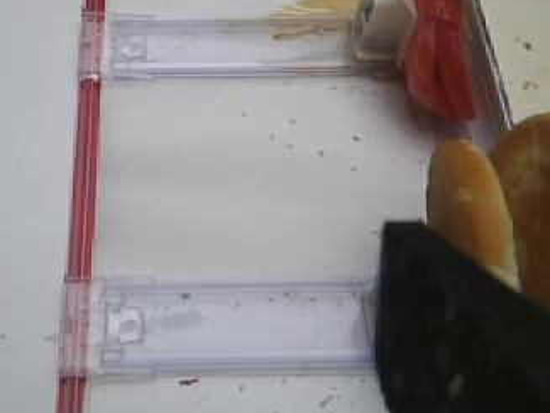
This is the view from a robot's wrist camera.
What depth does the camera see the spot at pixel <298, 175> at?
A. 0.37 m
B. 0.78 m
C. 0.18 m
A
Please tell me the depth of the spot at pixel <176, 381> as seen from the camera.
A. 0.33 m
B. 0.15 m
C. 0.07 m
A
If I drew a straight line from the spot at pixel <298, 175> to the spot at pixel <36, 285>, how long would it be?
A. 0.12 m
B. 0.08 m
A
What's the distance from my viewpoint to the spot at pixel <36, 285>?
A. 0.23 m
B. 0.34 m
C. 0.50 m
B
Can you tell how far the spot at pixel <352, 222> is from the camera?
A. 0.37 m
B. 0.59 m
A
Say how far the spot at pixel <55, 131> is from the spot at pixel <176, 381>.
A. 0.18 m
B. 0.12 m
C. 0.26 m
B
